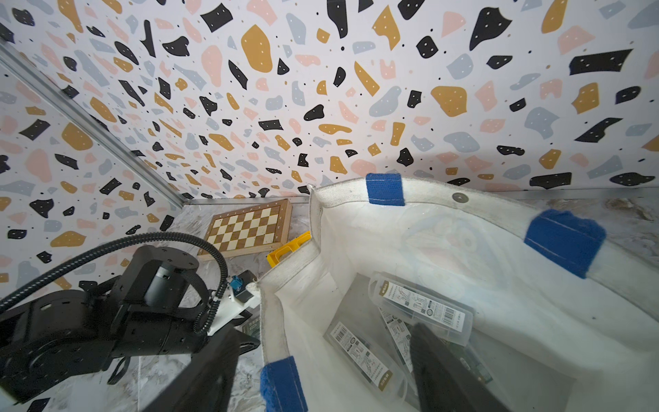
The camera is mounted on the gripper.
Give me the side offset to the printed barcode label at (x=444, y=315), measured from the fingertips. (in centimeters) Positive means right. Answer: 15.8
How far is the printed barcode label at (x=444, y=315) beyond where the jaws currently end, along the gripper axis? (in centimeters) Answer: 15.1
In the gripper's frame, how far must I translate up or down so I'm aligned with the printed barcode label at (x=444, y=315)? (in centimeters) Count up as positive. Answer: -17.1
